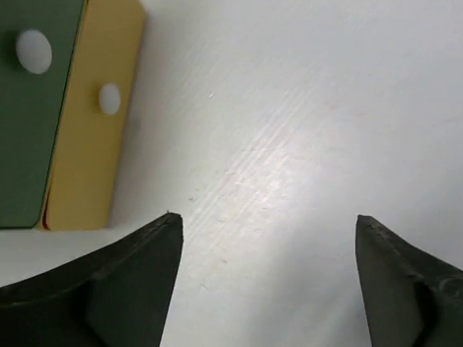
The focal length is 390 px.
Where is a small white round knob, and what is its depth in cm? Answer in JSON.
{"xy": [35, 53], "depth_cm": 19.6}
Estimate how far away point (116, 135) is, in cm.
29.1
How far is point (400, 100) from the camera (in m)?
0.29
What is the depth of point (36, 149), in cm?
21.1
